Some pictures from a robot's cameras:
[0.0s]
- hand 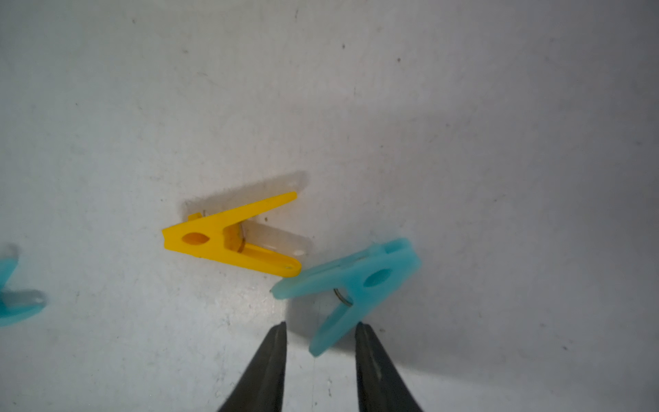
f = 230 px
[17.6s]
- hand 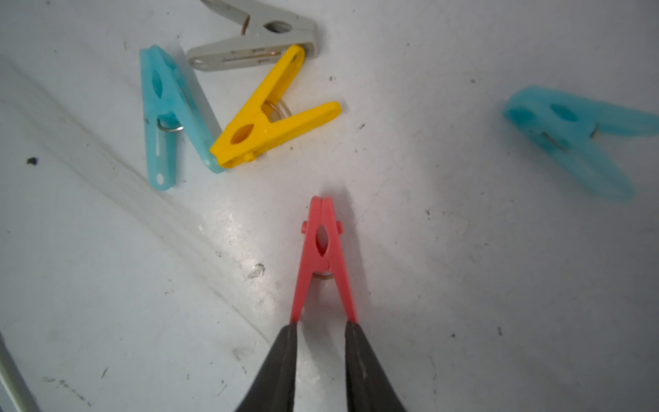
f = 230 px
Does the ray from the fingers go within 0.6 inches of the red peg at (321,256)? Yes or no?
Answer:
no
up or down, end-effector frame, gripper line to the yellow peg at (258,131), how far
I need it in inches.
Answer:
up: 2.8 inches
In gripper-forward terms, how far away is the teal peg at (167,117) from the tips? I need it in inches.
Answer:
1.8 inches
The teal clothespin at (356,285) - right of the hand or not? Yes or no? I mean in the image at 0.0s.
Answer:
yes
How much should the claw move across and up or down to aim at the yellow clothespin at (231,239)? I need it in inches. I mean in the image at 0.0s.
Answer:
left: 1.4 inches, up: 1.4 inches
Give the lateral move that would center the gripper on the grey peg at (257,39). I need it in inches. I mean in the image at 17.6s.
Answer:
left: 1.2 inches
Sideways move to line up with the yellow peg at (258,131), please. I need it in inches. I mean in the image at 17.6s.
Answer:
left: 1.1 inches
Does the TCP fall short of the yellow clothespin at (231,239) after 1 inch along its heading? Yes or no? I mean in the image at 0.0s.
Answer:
no
